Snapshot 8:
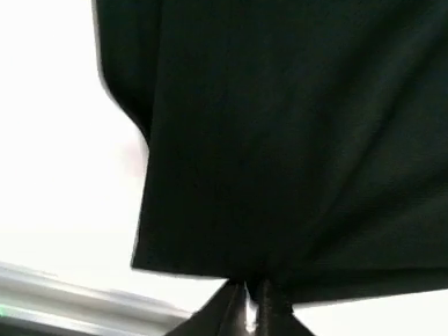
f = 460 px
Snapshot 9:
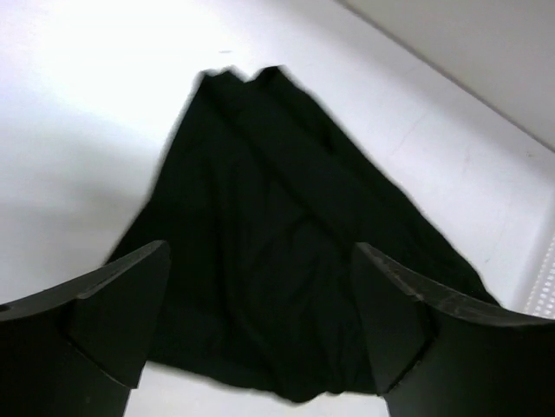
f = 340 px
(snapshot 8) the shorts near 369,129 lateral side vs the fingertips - right
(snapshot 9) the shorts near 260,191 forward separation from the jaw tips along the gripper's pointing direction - 12.4 cm
